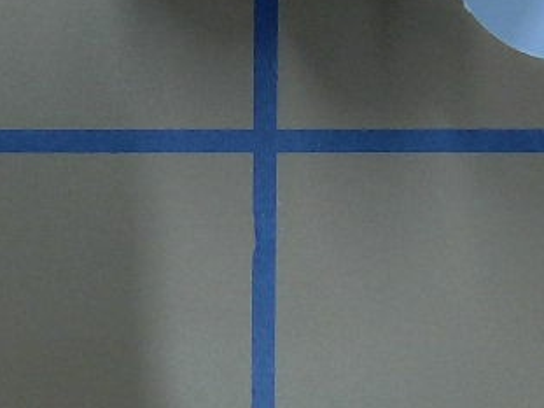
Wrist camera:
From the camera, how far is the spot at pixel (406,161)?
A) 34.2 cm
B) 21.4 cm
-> A
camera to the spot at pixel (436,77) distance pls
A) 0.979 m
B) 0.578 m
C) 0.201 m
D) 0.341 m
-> D
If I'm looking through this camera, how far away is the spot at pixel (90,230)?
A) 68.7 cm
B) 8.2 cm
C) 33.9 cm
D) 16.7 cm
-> C
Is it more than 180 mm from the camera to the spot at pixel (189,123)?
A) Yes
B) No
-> A
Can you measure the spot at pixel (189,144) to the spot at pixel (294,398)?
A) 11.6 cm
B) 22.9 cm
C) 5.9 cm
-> A
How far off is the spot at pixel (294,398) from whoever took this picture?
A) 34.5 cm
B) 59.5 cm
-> A
